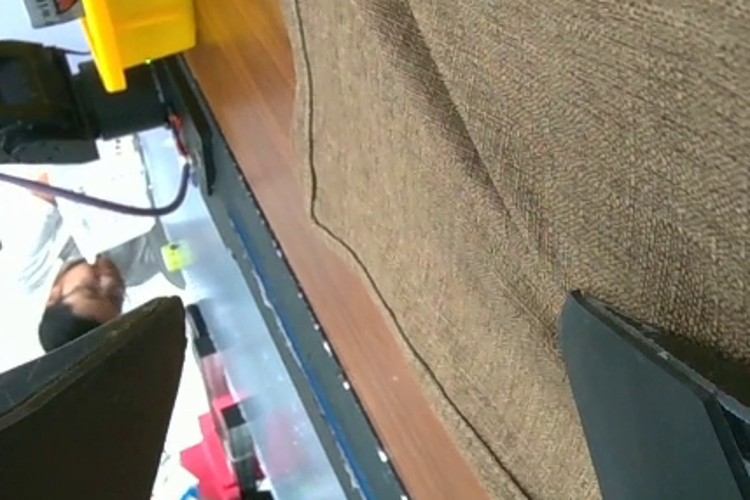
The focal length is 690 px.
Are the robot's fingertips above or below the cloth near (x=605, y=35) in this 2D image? below
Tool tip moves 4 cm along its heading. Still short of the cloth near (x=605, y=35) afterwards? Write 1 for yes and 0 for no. 0
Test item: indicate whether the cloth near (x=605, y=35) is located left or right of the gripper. right
